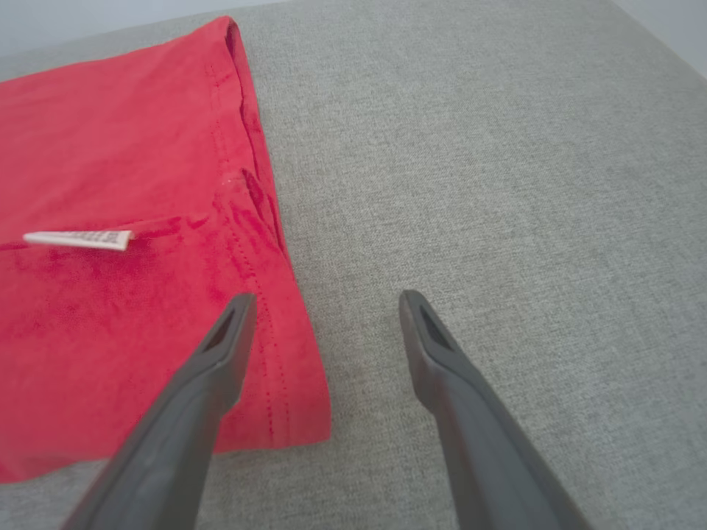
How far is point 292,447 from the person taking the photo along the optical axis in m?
0.113

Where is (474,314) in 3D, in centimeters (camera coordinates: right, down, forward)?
(4.5, 1.8, 13.5)

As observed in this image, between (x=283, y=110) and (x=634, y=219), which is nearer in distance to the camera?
(x=634, y=219)

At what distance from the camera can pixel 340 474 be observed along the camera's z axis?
10.8 centimetres

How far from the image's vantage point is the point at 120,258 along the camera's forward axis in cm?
14.8

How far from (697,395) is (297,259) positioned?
153mm

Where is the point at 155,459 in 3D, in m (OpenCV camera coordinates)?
(-0.034, 0.034, 0.058)

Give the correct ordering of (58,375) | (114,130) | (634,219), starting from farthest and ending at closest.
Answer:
1. (114,130)
2. (634,219)
3. (58,375)

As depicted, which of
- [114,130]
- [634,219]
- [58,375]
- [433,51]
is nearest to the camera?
[58,375]

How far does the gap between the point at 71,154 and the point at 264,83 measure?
10.9cm

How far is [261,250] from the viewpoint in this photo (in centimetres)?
14.6

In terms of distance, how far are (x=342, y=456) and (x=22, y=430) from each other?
11.0 cm

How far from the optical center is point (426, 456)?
0.111 meters

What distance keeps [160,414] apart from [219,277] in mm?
82

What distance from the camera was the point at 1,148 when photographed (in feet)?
0.606

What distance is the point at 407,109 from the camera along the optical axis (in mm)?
195

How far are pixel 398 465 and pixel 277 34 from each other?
0.845 feet

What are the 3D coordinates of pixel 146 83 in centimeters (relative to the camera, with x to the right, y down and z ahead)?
(-12.2, -10.7, 21.3)

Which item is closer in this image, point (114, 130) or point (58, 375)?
point (58, 375)

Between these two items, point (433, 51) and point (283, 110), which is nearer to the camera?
point (283, 110)

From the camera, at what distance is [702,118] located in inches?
7.97

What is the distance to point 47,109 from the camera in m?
0.203

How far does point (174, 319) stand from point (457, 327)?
107 mm
